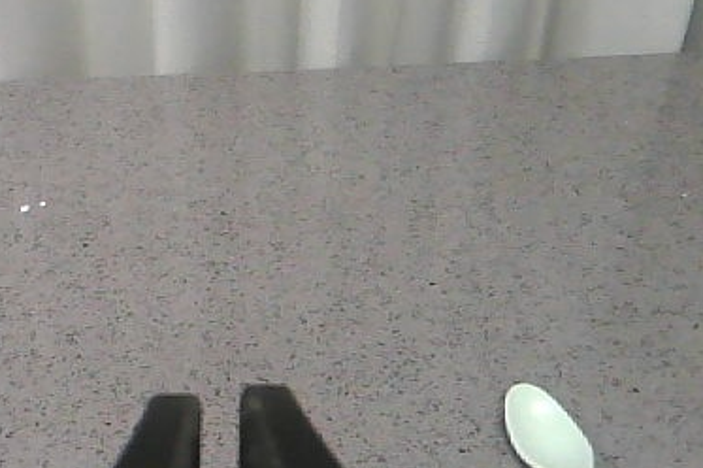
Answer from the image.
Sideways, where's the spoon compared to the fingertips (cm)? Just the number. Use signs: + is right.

+15.2

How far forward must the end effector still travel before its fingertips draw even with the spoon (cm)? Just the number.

25.0

